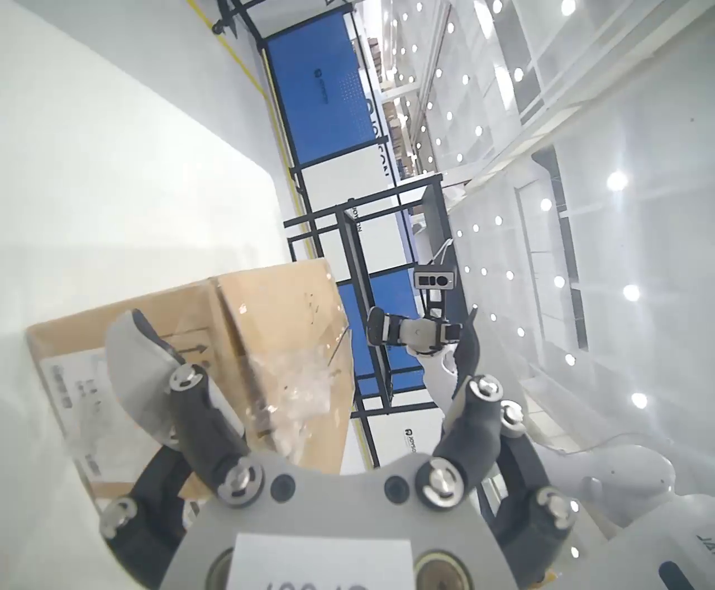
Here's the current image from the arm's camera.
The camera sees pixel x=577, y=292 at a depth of 403.7 cm.
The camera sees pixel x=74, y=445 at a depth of 17.3 cm.
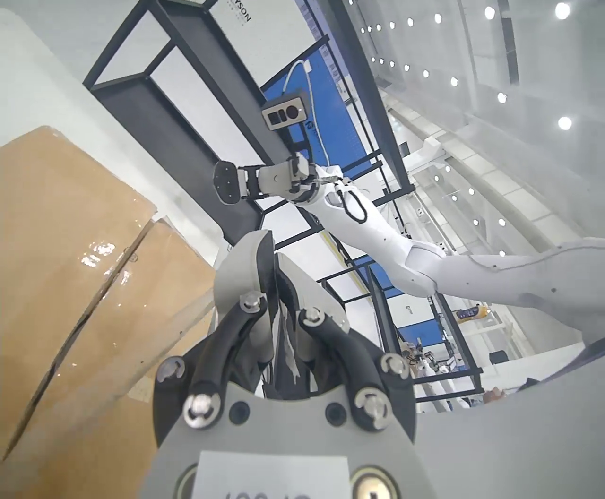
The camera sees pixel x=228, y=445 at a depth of 4.9 cm.
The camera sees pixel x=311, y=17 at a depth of 193.2 cm.
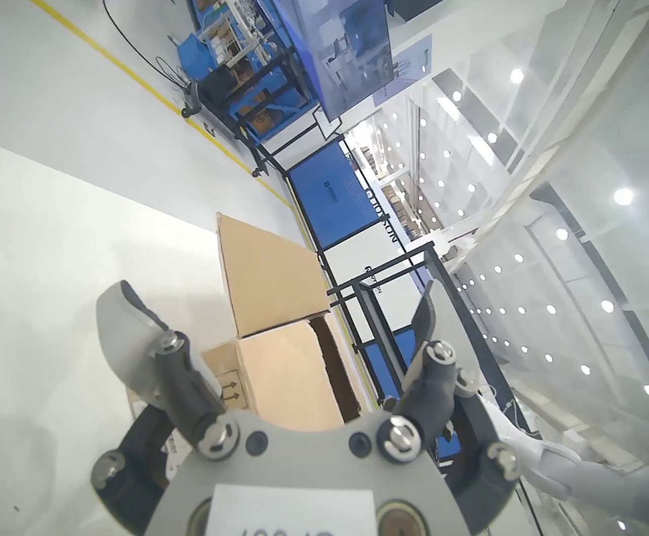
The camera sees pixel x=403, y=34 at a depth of 253.5 cm.
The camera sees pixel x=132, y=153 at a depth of 127.1 cm.
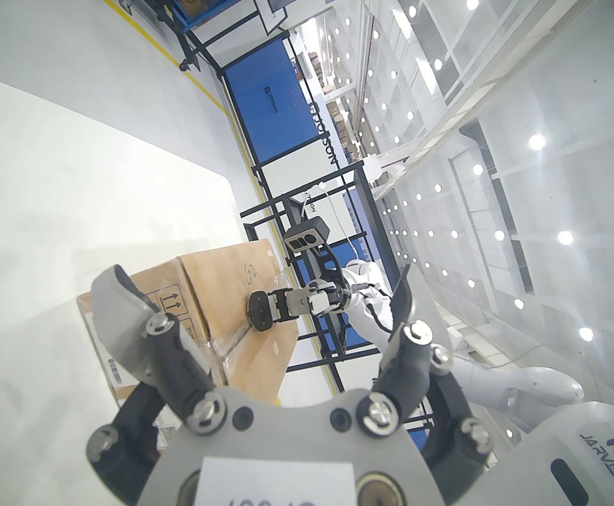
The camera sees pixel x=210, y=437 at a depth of 5.2 cm.
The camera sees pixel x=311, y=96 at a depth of 289.7 cm.
